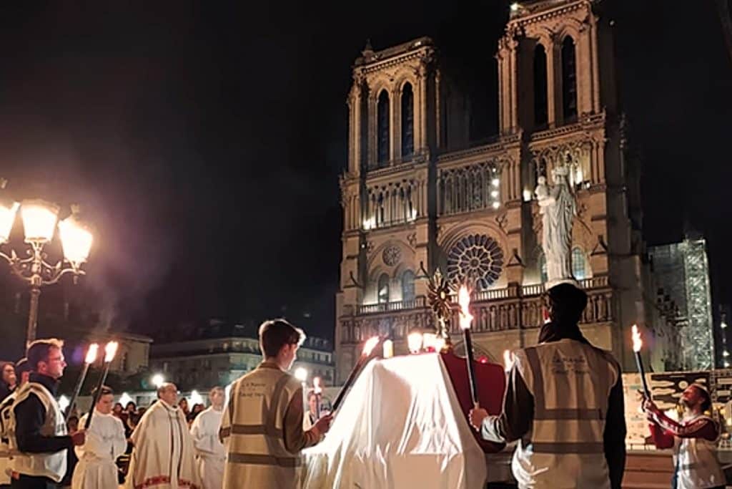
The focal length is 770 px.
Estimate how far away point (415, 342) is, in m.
7.012
